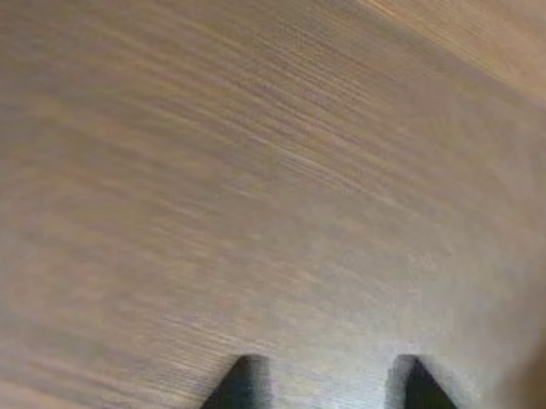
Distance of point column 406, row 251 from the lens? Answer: 364 millimeters from the camera.
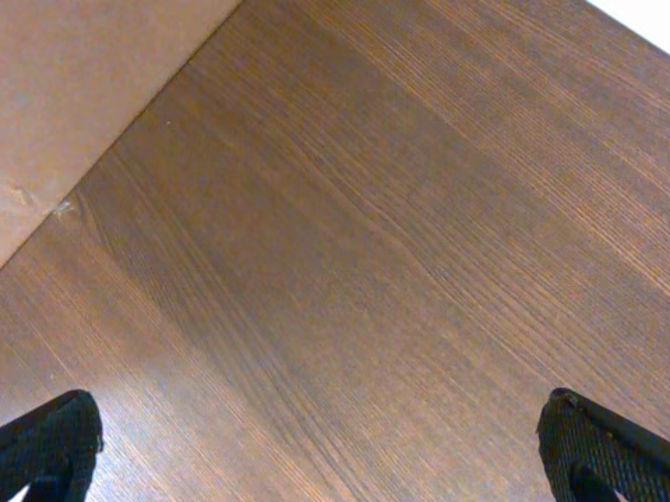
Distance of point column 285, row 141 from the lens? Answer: 390 millimeters from the camera.
